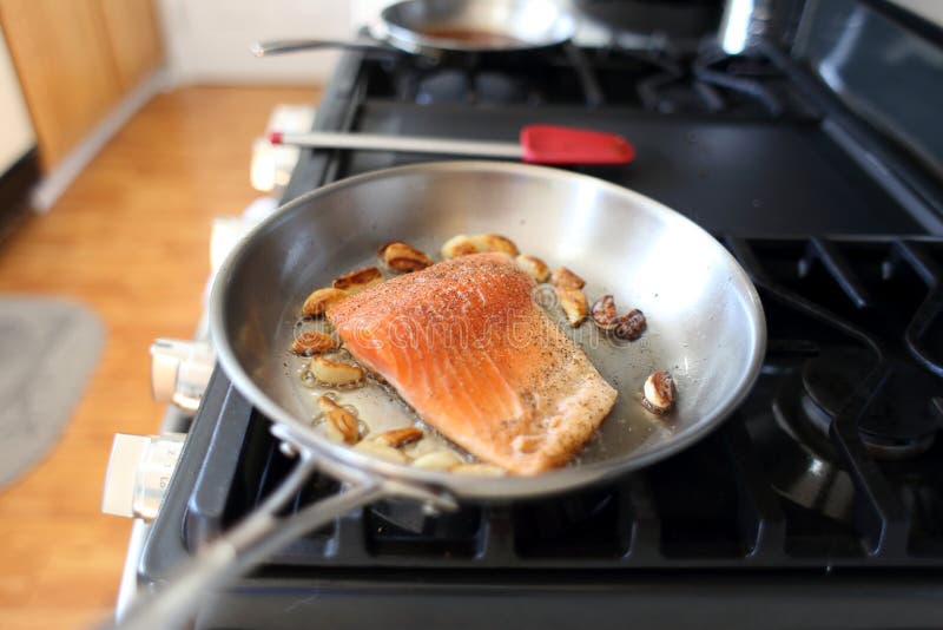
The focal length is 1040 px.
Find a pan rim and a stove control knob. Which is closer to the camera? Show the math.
Pan rim: at (469, 481), depth ≈ 42.6 cm
Stove control knob: at (139, 473), depth ≈ 52.2 cm
Comparison: 42.6 < 52.2
Closer to the camera: pan rim
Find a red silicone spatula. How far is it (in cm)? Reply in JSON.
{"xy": [523, 150], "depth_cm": 76.5}
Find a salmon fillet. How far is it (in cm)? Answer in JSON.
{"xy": [477, 361], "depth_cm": 55.6}
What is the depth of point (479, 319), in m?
0.58
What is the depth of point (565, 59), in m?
0.99
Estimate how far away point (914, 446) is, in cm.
54.6
